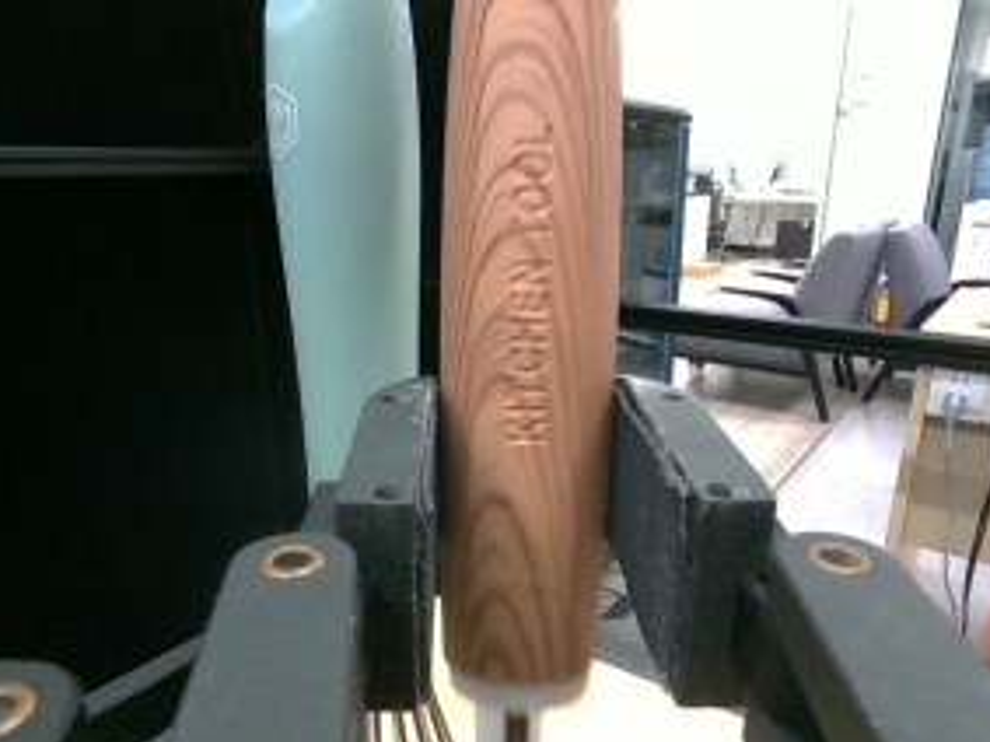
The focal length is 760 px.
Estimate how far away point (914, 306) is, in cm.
313.3
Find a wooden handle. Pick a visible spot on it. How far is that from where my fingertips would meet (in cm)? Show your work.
Where the fingertips would meet: at (540, 463), depth ≈ 11.2 cm
Wooden handle: at (529, 215), depth ≈ 9.3 cm
Ahead = object depth − fingertip depth = 9.3 − 11.2 = -1.9 cm
Right of the fingertips ≈ -0.3 cm
Down from the fingertips ≈ -3.1 cm
Straight-line distance = √(ahead² + right² + down²) = √((-1.9)² + (-0.3)² + (-3.1)²) = 3.6 cm
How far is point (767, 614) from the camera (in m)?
0.072
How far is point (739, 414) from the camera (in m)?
3.124
